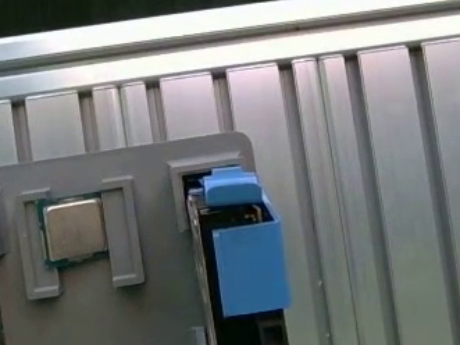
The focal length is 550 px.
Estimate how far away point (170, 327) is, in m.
0.311
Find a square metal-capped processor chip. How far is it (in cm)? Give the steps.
Pixel: (74, 228)
Endpoints: (68, 201), (78, 259)
Span in pixels = √((78 - 68)² + (259 - 201)²) = 59 px
Physical span ≈ 3.2 cm
Distance = focal length · physical span / span in pixels = 550 · 3.2 / 59 = 29.8 cm
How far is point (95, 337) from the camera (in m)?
0.309
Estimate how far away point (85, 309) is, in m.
0.309
